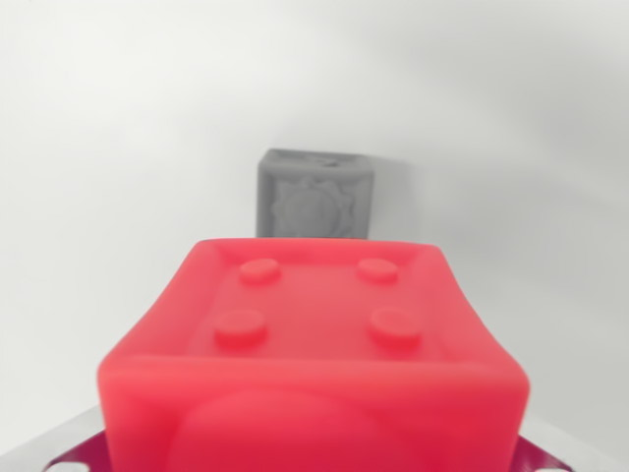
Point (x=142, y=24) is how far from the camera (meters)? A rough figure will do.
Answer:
0.26 m.
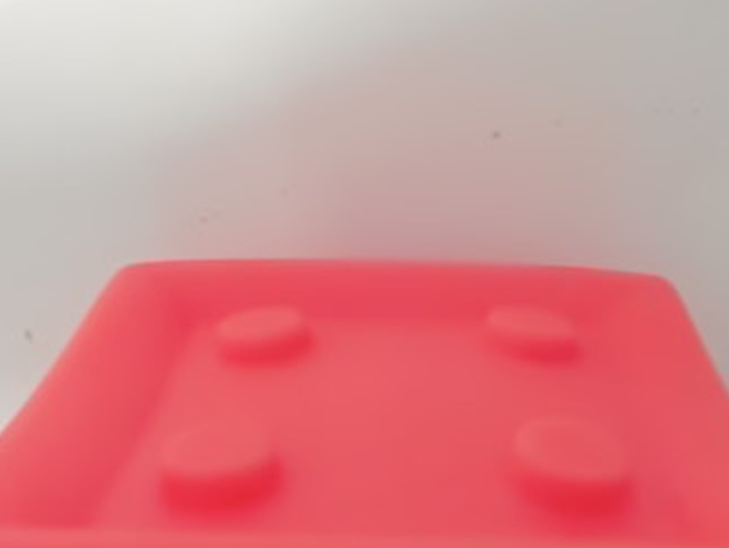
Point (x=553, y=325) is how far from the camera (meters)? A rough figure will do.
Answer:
0.09 m.
